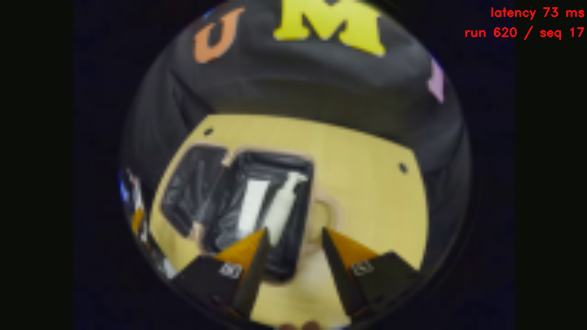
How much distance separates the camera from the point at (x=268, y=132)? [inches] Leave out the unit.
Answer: 20.7
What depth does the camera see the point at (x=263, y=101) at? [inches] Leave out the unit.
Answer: 18.6
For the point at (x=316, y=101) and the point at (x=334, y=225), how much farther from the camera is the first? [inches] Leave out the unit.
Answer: 6.6
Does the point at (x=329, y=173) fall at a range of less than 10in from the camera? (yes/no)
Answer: No.
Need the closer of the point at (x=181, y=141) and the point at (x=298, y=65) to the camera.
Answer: point at (x=298, y=65)
